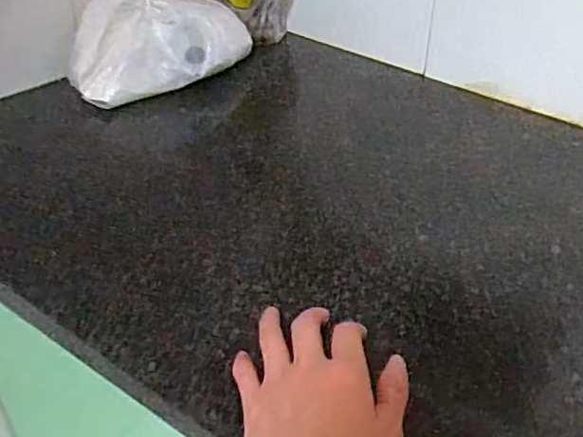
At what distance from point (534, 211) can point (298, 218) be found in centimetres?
22.9

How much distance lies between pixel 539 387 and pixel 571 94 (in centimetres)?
45.3

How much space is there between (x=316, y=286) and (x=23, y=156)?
322 mm

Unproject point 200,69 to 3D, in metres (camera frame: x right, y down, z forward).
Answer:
(-0.109, -0.181, 0.778)

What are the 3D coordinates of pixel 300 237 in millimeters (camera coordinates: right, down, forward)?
(9, 17, 555)

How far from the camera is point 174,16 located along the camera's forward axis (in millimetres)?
779

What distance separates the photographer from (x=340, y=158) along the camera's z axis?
2.217ft

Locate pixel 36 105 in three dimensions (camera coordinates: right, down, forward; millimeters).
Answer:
(-272, -122, 712)

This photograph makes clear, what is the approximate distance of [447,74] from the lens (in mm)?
830

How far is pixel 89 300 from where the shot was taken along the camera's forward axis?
1.593 feet

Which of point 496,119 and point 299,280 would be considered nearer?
point 299,280

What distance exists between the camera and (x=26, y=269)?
50.6 cm

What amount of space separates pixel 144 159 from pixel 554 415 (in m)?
0.482

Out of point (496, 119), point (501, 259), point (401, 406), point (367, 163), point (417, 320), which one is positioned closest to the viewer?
point (401, 406)

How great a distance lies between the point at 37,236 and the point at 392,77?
0.531 m

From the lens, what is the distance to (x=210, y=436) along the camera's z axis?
0.409m

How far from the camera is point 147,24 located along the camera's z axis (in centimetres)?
75.9

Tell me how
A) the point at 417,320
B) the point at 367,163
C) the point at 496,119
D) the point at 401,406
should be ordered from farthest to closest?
the point at 496,119
the point at 367,163
the point at 417,320
the point at 401,406

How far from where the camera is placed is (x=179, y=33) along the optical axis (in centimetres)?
77.6

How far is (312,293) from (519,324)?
0.163m

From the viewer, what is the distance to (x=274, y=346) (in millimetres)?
416

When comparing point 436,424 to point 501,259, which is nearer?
point 436,424

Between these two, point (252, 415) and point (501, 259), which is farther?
point (501, 259)
